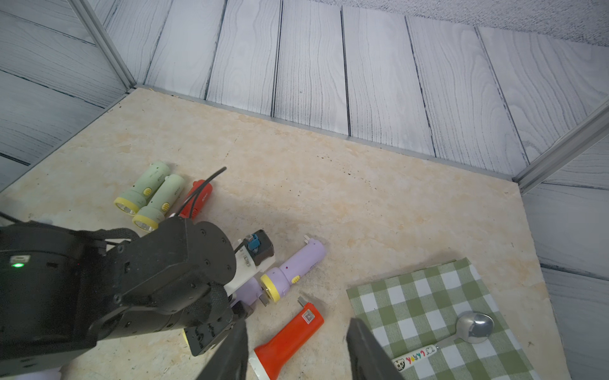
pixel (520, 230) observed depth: 42.7 cm
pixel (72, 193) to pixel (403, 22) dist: 75.3 cm
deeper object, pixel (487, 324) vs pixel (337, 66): Pixel (337, 66)
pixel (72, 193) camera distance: 46.1 cm
